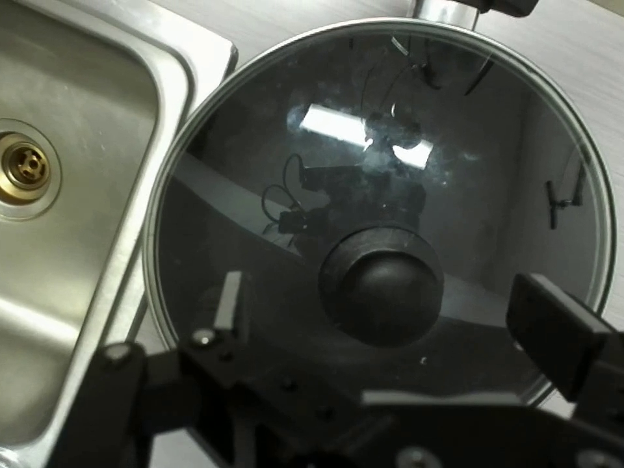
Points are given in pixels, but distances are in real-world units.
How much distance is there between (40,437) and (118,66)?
37.5cm

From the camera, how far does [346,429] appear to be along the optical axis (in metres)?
0.083

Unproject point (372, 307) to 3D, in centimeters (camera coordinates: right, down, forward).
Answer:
(2.6, 3.2, 20.8)

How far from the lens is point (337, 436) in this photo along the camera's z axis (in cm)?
8.1

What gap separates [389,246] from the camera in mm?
210

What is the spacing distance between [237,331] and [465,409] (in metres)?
0.058

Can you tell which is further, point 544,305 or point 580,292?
point 580,292

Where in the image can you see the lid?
(476,202)

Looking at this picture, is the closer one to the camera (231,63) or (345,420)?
(345,420)

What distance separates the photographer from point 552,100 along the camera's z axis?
236 millimetres

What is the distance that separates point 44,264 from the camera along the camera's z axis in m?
0.575

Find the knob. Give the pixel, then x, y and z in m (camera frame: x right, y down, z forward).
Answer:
[390,296], at (0.033, 0.027, 0.207)

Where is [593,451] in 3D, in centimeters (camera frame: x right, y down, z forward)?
(4.4, 3.4, 7.8)

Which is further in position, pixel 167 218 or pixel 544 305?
pixel 167 218

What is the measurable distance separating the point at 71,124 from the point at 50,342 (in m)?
0.257

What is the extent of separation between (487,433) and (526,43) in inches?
12.49

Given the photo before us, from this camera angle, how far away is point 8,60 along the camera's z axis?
51.5 centimetres

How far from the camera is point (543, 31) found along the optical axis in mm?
334

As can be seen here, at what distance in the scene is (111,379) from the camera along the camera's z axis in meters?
0.099
